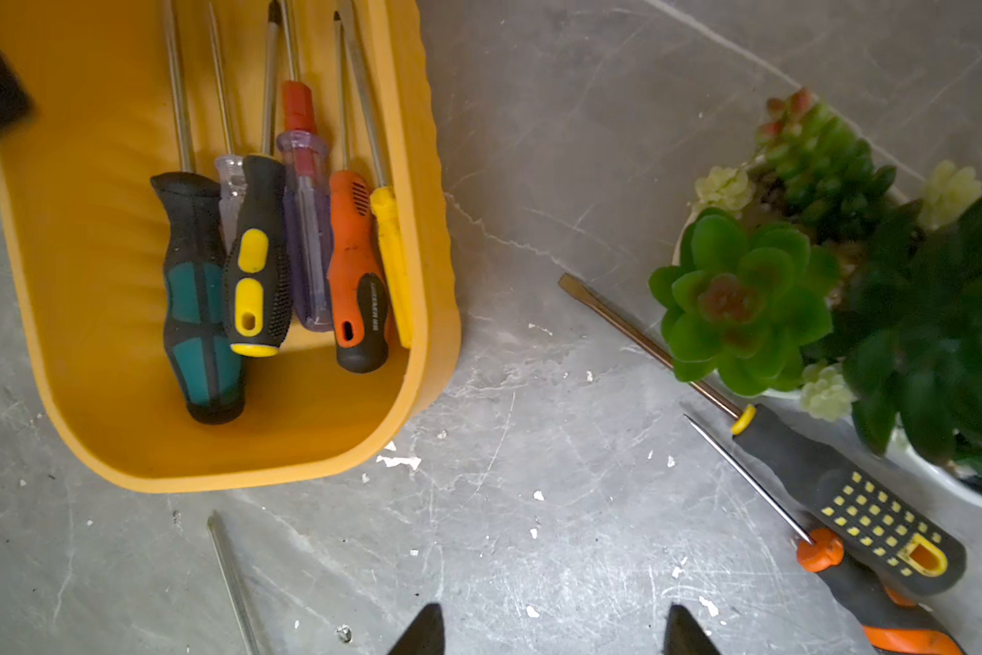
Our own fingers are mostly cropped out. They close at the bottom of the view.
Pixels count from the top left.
Prompt: What left-right and up-down translation of the end effector aligns it with the orange-and-black screwdriver @ x=912, y=641, leaving depth alone? Use a full sentence.
Response: Getting the TCP in line with the orange-and-black screwdriver @ x=912, y=641 takes 5.9 inches to the right and 3.0 inches down.

Prompt: What is the remaining forward travel for the fingers to reach the yellow screwdriver @ x=383, y=202? Use a full sentence.
Response: Along where the gripper points, the separation between its tips and the yellow screwdriver @ x=383, y=202 is 5.9 inches.

Prompt: In the gripper's own coordinates, how far up or down is the yellow screwdriver @ x=383, y=202 from its approach axis? Use a full sentence.
Response: Aligning the fingers with the yellow screwdriver @ x=383, y=202, as seen in the wrist camera, takes a vertical move of 2.7 inches up.

Prompt: What planar nudge makes the fingers point straight at the black-and-teal screwdriver @ x=205, y=363? Use a full sentence.
Response: Along its own axes, the gripper should go toward the black-and-teal screwdriver @ x=205, y=363 by 6.3 inches to the left and 0.1 inches up.

Prompt: Say whether the yellow plastic storage box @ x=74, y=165 is less than 20 inches from the pincer tips.
Response: Yes

Prompt: What's the z-distance of the orange-and-black screwdriver @ x=912, y=641 from the camera? Use a full sentence.
Response: Relative to the camera, the orange-and-black screwdriver @ x=912, y=641 sits at a depth of 6.7 inches.

